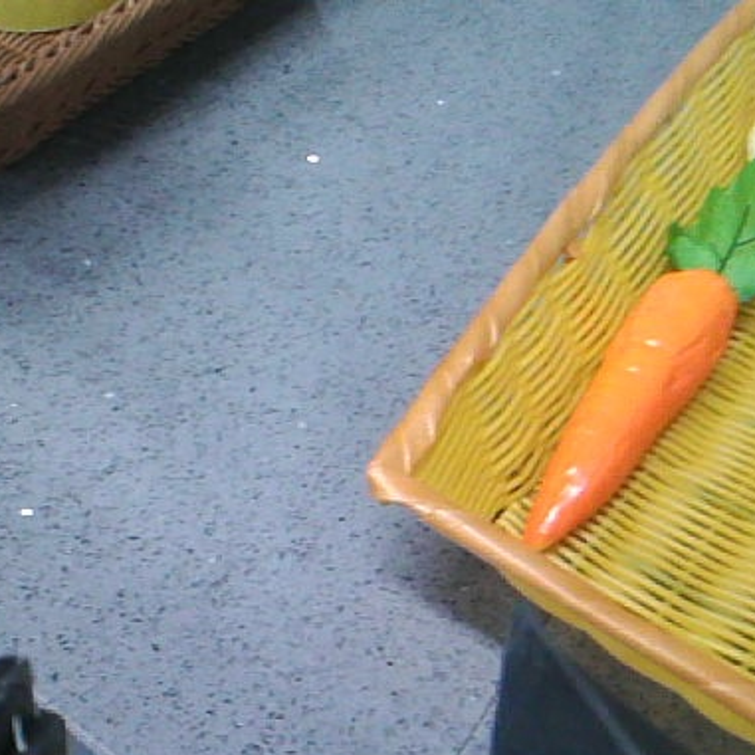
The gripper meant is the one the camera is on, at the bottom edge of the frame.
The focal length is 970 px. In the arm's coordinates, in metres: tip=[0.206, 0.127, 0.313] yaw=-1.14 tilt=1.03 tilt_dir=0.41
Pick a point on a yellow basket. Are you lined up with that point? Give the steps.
Yellow basket: pixel (732, 575)
Going straight down, the gripper lands: below the image
Gap right in the image ≈ 0.169 m
Gap up in the image ≈ 0.135 m
Image right, in the arm's axes = (cos(yaw), sin(yaw)) = (cos(-1.14), sin(-1.14)) = (0.418, -0.909)
Image up, in the arm's axes = (-sin(yaw), cos(yaw)) = (0.909, 0.418)
Move = gap right × image right + gap up × image up = 0.169 × (0.418, -0.909) + 0.135 × (0.909, 0.418) = (0.193, -0.097) m
Goal = tip + move = (0.206, 0.127) + (0.193, -0.097) = (0.399, 0.030) m
Distance to move = √(0.193² + (-0.097)²) = 0.216 m
Lined up (within 0.02 m)? 0.216 ≥ 0.02, so no
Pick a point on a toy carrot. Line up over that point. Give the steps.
Toy carrot: pixel (666, 347)
Going straight down, the gripper lands: below the image
Gap right in the image ≈ 0.153 m
Gap up in the image ≈ 0.211 m
Image right, in the arm's axes = (cos(yaw), sin(yaw)) = (cos(-1.14), sin(-1.14)) = (0.418, -0.909)
Image up, in the arm's axes = (-sin(yaw), cos(yaw)) = (0.909, 0.418)
Move = gap right × image right + gap up × image up = 0.153 × (0.418, -0.909) + 0.211 × (0.909, 0.418) = (0.256, -0.051) m
Goal = tip + move = (0.206, 0.127) + (0.256, -0.051) = (0.462, 0.076) m
Distance to move = √(0.256² + (-0.051)²) = 0.261 m
Lined up before moving (within 0.02 m)? 0.261 ≥ 0.02, so no
